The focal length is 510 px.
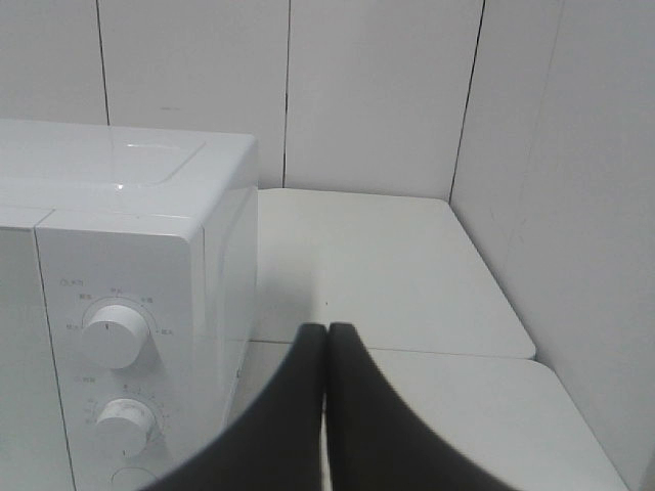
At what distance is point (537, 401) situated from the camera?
0.563 m

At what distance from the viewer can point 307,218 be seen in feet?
3.251

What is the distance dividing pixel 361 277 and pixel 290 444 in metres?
0.722

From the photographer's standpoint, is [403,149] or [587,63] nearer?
[587,63]

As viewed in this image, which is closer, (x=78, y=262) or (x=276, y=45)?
(x=78, y=262)

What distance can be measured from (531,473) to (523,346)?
205mm

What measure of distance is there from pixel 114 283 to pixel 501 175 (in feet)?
2.137

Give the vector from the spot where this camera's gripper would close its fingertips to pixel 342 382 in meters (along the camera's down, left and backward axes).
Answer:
(-0.004, -0.002, 0.030)

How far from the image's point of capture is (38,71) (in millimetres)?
963

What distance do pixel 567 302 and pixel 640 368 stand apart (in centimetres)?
13.8

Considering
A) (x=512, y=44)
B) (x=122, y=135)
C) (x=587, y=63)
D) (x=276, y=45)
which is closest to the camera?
(x=122, y=135)

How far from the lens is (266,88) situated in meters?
0.989

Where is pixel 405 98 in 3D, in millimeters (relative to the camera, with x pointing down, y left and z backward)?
(-251, -152, -1005)

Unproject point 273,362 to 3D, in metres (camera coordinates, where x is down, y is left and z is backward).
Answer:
(0.157, 0.063, -0.591)

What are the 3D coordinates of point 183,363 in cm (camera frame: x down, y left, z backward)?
(9.1, 9.6, -34.2)

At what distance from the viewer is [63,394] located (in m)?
0.351

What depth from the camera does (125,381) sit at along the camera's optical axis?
346 mm

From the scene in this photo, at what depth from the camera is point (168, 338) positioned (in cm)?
33.4

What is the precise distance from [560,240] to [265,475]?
624 mm

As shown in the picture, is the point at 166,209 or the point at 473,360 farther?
the point at 473,360

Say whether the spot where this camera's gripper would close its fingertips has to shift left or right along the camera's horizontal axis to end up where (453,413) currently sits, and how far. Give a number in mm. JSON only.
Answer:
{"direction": "right", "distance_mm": 131}

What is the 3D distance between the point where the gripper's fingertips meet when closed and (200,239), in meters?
0.230

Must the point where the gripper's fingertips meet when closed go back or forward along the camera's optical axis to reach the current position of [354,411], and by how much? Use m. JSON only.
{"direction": "back", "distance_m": 0.040}

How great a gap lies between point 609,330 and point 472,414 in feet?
0.526

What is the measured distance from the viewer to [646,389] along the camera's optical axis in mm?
451

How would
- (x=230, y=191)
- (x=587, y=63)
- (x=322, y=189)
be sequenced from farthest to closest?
(x=322, y=189), (x=587, y=63), (x=230, y=191)

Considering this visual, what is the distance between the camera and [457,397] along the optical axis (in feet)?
1.838
